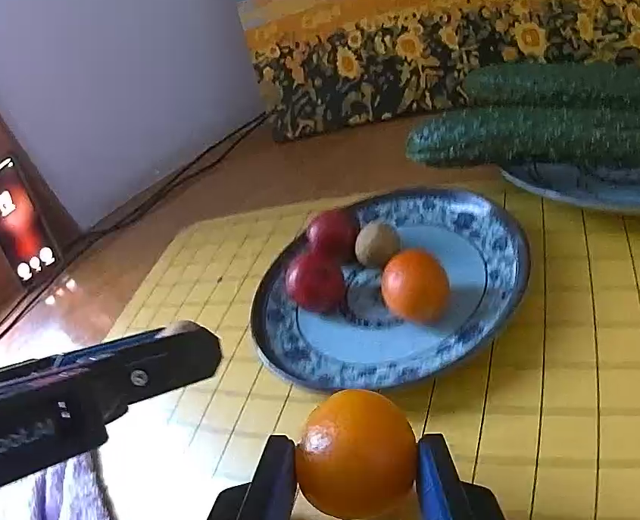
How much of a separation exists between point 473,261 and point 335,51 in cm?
29.0

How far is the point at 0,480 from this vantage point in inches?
2.87

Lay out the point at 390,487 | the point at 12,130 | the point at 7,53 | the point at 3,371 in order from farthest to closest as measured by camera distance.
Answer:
1. the point at 12,130
2. the point at 7,53
3. the point at 3,371
4. the point at 390,487

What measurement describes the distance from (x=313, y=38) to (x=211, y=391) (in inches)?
13.84

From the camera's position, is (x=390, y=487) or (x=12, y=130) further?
(x=12, y=130)

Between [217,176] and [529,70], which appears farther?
[217,176]

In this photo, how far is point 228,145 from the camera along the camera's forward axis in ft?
1.838

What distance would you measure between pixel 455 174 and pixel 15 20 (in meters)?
0.537

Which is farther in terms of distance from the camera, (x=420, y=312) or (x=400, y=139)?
(x=400, y=139)

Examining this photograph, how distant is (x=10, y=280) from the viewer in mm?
526

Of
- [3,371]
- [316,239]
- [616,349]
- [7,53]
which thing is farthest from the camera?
[7,53]

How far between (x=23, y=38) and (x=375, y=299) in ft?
1.748

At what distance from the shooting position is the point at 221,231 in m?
0.381

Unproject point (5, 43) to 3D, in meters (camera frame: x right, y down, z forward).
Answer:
(-0.386, -0.280, 0.431)

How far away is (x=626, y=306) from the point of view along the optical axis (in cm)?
17.9

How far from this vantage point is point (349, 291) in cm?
25.4

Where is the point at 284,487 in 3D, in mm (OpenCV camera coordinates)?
(-9, 51, 97)

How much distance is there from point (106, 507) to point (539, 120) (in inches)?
12.26

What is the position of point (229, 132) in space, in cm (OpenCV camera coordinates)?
(-11.7, -16.5, 57.7)

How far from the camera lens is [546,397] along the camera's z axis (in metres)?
0.164

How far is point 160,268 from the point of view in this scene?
1.241 ft

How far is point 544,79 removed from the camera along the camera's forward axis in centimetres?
28.9

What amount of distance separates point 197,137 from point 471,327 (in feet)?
1.563
